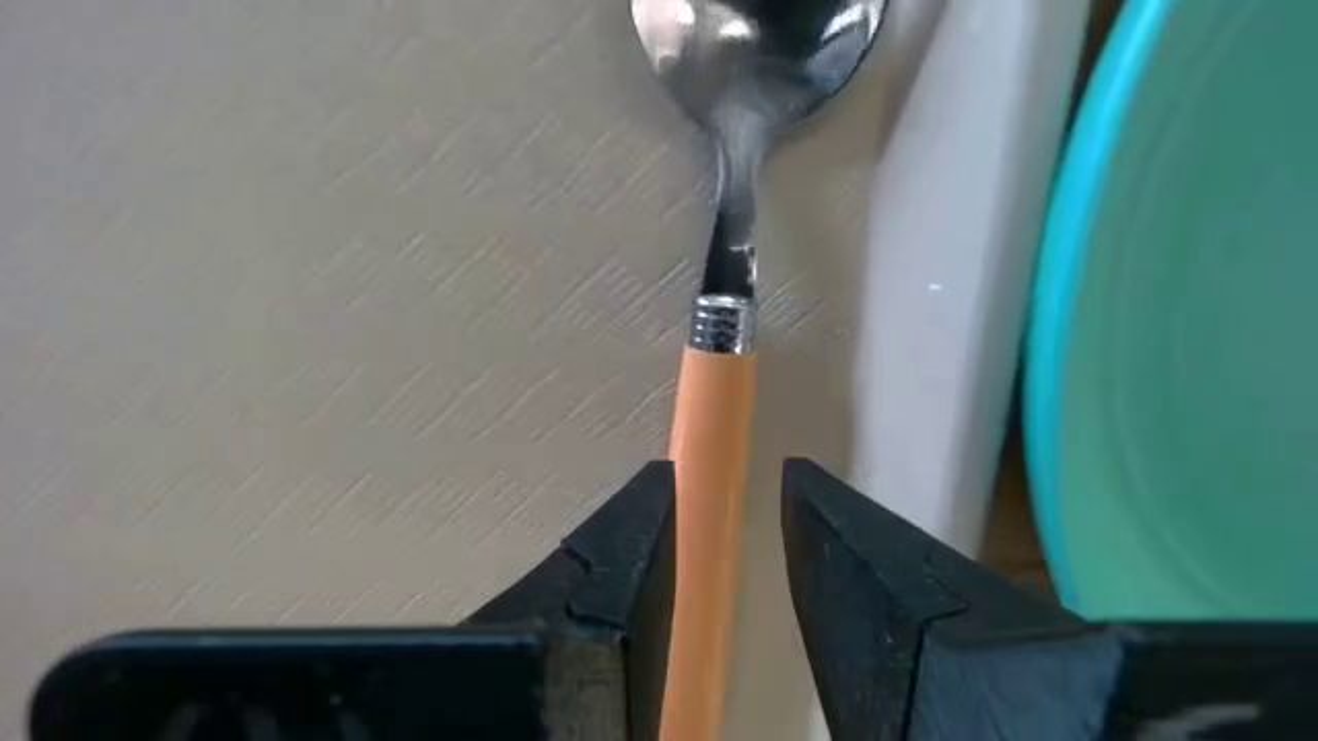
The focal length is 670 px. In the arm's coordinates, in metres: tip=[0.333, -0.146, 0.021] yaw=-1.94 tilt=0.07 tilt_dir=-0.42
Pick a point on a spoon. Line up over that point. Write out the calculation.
Spoon: pixel (719, 309)
Spot straight below the gripper: (725, 448)
Gap right in the picture ≈ -0.002 m
Gap up in the picture ≈ 0.026 m
Picture right, in the arm's axes = (cos(yaw), sin(yaw)) = (cos(-1.94), sin(-1.94)) = (-0.361, -0.933)
Picture up, in the arm's axes = (-sin(yaw), cos(yaw)) = (0.933, -0.361)
Move = gap right × picture right + gap up × picture up = -0.002 × (-0.361, -0.933) + 0.026 × (0.933, -0.361) = (0.025, -0.008) m
Goal = tip + move = (0.333, -0.146) + (0.025, -0.008) = (0.358, -0.154) m
Distance to move = √(0.025² + (-0.008)²) = 0.026 m
Lined up already (within 0.02 m)? 0.026 ≥ 0.02, so no
